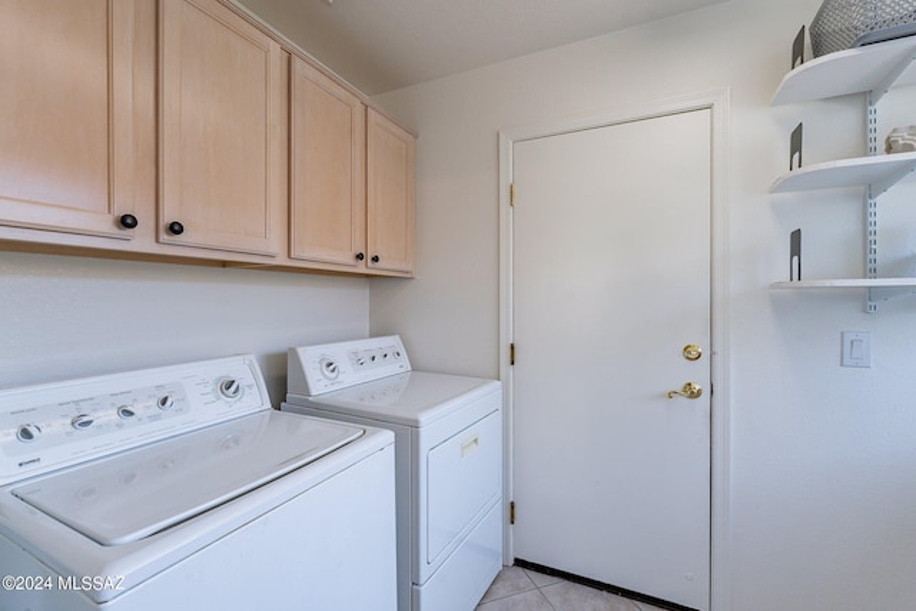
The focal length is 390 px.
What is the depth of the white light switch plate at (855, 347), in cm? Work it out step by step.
Opposite edges: (855, 331), (855, 367)
Real size ≈ 13.1 cm
Size in the image = 367 − 331 = 36 px
Depth = focal length × real size / size in the image = 390 × 13.1 / 36 = 141.9 cm
